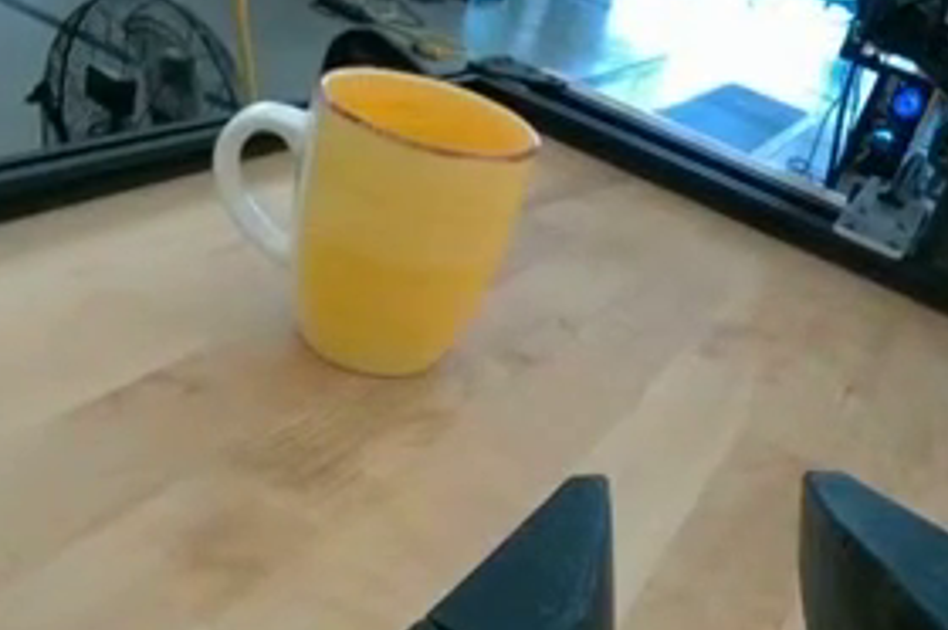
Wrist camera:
the cup at pixel 411,154 width estimate: 12.0 centimeters.
